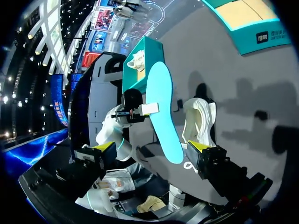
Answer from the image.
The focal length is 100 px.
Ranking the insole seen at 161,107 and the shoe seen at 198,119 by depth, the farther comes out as the shoe.
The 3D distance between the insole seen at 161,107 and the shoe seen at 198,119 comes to 0.19 meters.
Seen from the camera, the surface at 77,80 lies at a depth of 4.94 meters.
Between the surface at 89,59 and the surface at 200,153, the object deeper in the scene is the surface at 89,59.
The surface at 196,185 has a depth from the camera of 0.32 meters.
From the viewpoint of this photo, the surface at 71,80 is 4.74 meters away.
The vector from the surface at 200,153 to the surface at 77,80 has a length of 7.17 meters.
